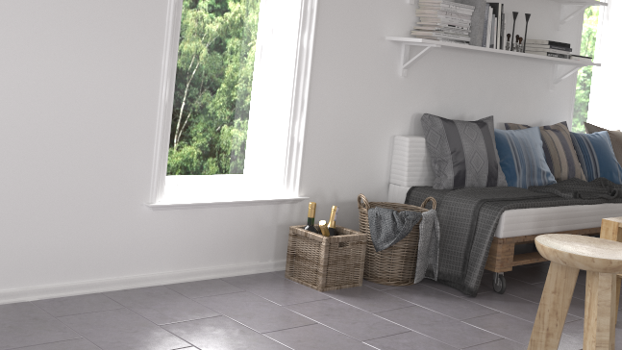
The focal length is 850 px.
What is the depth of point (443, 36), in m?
4.88
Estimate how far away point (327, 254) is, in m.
4.23
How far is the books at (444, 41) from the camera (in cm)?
490.3
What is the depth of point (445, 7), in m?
4.88
